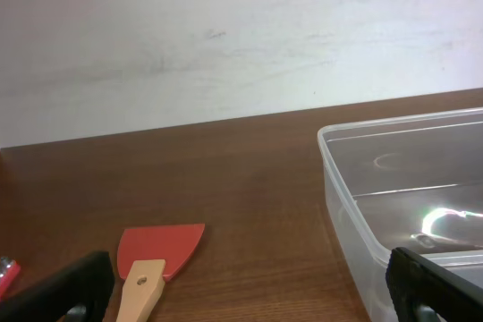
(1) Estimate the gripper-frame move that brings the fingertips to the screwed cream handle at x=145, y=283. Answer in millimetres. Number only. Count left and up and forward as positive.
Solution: 101, -151, 124
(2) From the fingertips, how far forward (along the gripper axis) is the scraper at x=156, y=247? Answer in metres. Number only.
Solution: 0.169
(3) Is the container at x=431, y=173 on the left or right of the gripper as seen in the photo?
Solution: right
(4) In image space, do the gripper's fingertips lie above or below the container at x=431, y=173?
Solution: below
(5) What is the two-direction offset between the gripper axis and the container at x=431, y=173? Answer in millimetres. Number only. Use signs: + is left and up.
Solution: -218, -95
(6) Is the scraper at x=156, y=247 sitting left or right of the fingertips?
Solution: left
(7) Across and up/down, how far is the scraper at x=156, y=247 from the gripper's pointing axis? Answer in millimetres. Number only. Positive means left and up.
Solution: 103, -148
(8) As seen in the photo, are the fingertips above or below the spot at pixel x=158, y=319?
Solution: above
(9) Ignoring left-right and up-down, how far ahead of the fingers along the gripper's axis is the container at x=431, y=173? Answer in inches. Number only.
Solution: 9.4
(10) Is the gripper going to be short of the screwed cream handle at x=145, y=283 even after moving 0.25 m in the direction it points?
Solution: no
